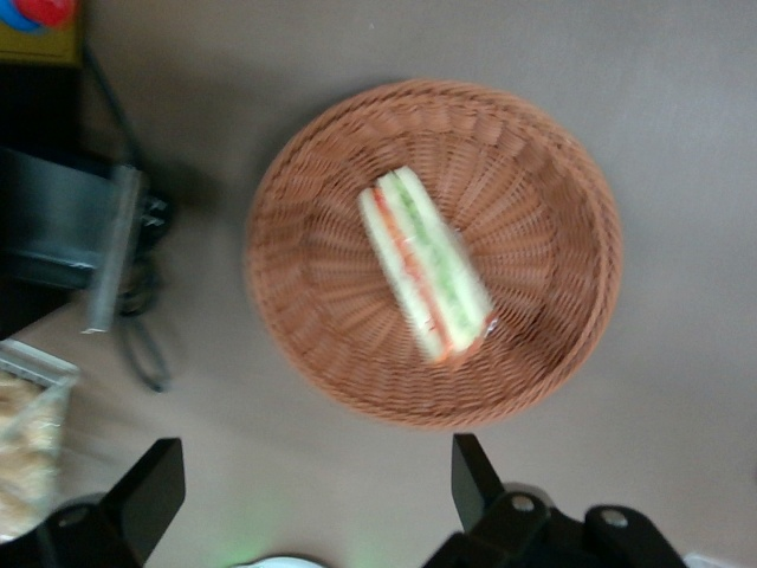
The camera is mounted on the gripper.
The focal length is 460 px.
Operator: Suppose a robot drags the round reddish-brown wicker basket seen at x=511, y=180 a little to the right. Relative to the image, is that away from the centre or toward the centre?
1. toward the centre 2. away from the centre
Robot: 2
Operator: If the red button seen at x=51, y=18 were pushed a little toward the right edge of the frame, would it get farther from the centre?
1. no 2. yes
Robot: 1
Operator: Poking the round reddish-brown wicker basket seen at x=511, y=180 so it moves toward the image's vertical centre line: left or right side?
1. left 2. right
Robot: 2
